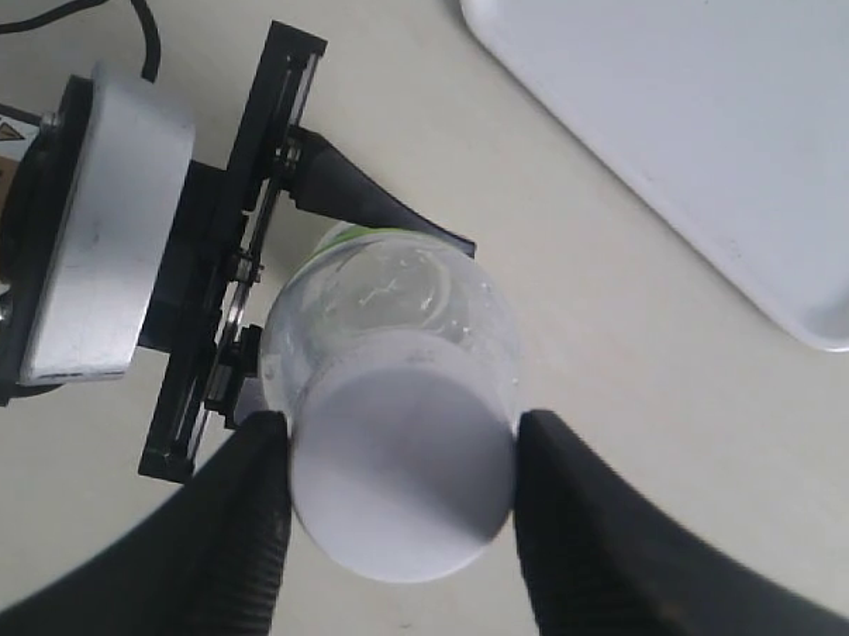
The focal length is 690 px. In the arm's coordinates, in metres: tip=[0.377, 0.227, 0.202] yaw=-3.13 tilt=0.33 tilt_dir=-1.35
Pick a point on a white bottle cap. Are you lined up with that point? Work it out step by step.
White bottle cap: pixel (390, 417)
Where the gripper would land: (424, 323)
Offset right in the image ≈ -0.003 m
Offset up in the image ≈ 0.011 m (measured in the arm's xy plane; from this camera angle, the point appears below the landing spot)
Image right, in the arm's axes = (cos(yaw), sin(yaw)) = (cos(-3.13), sin(-3.13)) = (-1.000, -0.012)
Image up, in the arm's axes = (-sin(yaw), cos(yaw)) = (0.012, -1.000)
Move = offset right × image right + offset up × image up = -0.003 × (-1.000, -0.012) + 0.011 × (0.012, -1.000) = (0.003, -0.011) m
Goal = tip + move = (0.377, 0.227) + (0.003, -0.011) = (0.380, 0.216) m
Distance to move = √(0.003² + (-0.011)²) = 0.011 m
Lined up (within 0.02 m)? 0.011 < 0.02, so yes
